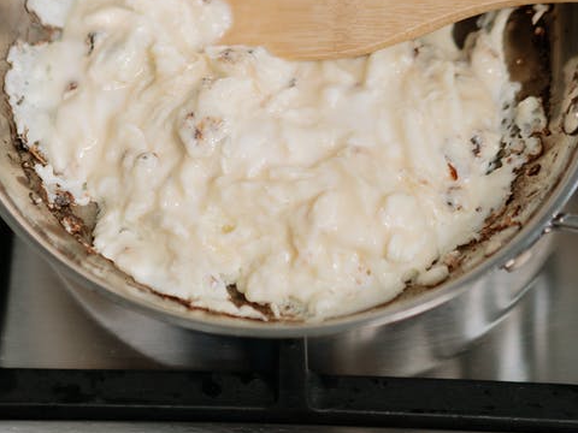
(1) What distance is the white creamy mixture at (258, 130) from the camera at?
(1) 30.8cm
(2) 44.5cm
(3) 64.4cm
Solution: (2) 44.5cm
